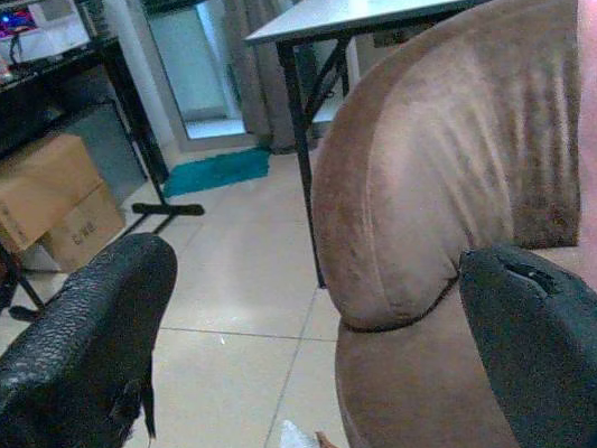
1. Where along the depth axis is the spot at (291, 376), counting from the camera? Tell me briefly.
Measured from the camera, the spot at (291, 376) is 1.069 m away.
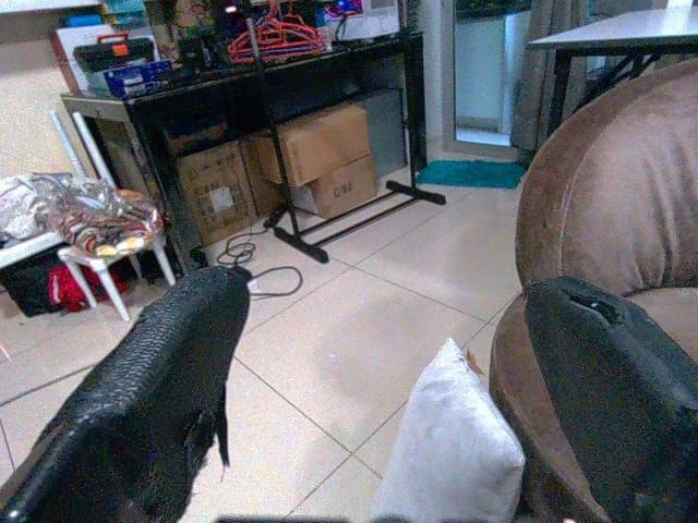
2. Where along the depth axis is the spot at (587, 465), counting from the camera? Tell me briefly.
Measured from the camera, the spot at (587, 465) is 0.081 m away.
